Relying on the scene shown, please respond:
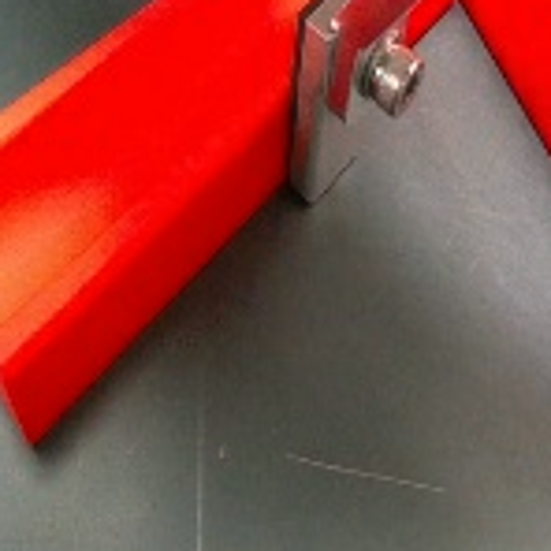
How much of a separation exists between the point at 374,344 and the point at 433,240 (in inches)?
1.06

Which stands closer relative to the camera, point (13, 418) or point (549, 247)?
point (13, 418)

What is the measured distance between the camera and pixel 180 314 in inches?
4.78

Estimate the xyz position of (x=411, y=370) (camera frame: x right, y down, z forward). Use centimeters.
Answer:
(2.8, 1.4, 12.3)

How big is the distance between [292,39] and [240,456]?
0.074 m

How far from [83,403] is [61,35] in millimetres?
83

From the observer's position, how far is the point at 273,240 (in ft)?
0.434

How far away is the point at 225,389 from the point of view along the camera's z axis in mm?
116

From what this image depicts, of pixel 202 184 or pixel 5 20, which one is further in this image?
pixel 5 20

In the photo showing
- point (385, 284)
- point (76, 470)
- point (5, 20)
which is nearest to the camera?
point (76, 470)

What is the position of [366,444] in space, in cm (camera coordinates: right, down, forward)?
(1.7, 2.4, 11.5)

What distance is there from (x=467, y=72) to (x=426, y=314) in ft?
0.209

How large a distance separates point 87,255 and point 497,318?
0.286 feet

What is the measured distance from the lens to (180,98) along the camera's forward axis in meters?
0.125

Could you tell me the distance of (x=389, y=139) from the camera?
0.150 metres

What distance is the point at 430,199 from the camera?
0.469 feet

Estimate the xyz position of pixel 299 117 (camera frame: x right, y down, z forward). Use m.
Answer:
(0.005, -0.027, 0.132)

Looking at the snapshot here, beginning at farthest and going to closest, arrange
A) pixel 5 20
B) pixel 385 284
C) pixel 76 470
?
pixel 5 20 > pixel 385 284 > pixel 76 470

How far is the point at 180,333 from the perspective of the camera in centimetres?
12.0

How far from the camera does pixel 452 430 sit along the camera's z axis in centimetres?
11.9

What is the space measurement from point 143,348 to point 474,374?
0.223 ft

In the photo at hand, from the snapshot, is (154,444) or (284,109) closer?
(154,444)

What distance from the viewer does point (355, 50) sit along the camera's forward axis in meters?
0.117
